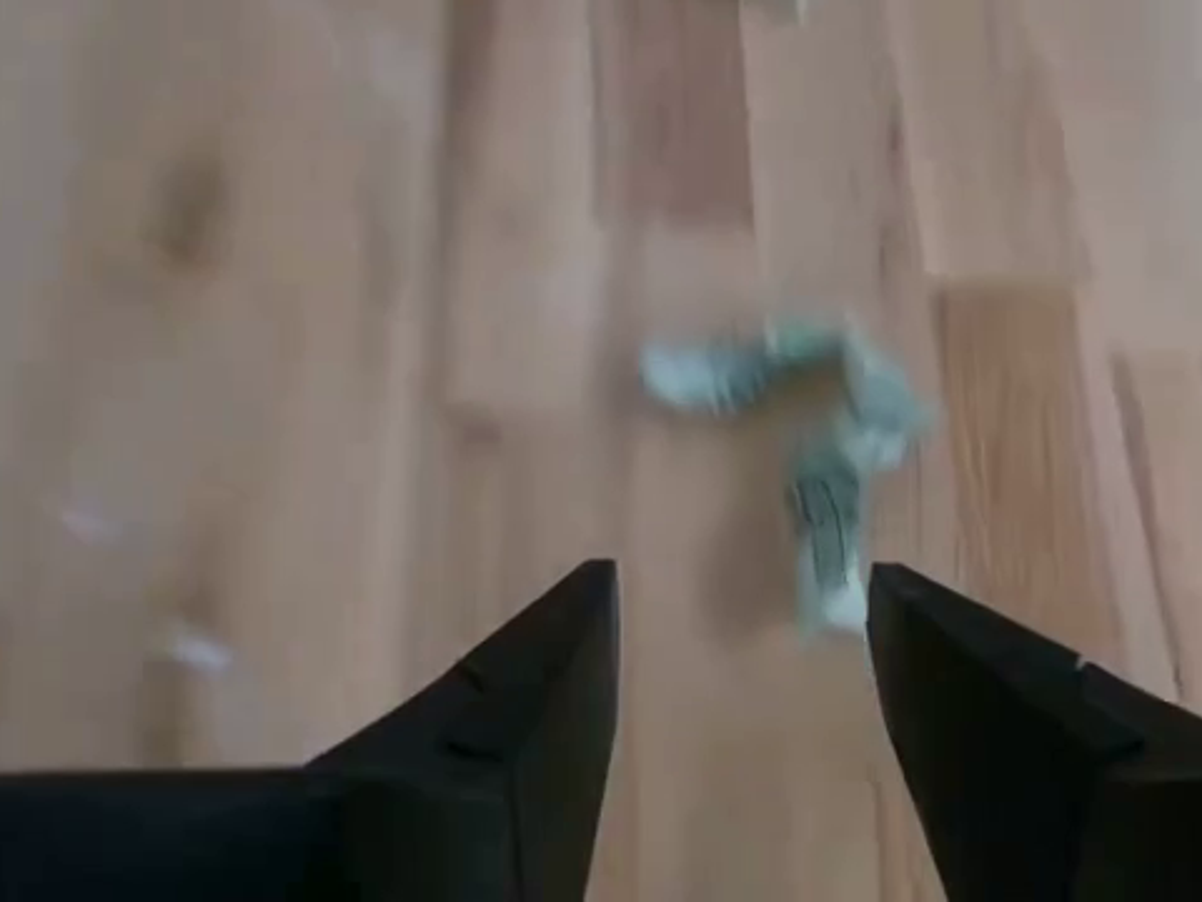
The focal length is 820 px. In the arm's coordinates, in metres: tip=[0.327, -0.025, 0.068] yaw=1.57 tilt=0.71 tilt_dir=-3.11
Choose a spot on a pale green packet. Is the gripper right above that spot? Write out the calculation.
Pale green packet: at (709, 377)
Going straight down, the gripper lands at: (732, 657)
Error right in the image ≈ -0.004 m
Error up in the image ≈ 0.067 m
Image right, in the arm's axes = (cos(yaw), sin(yaw)) = (cos(1.57), sin(1.57)) = (0.001, 1.000)
Image up, in the arm's axes = (-sin(yaw), cos(yaw)) = (-1.000, 0.001)
Move = error right × image right + error up × image up = -0.004 × (0.001, 1.000) + 0.067 × (-1.000, 0.001) = (-0.067, -0.004) m
New position = tip + move = (0.327, -0.025) + (-0.067, -0.004) = (0.260, -0.029) m
Distance to move = √((-0.067)² + (-0.004)²) = 0.067 m
Lined up (within 0.02 m)? 0.067 ≥ 0.02, so no
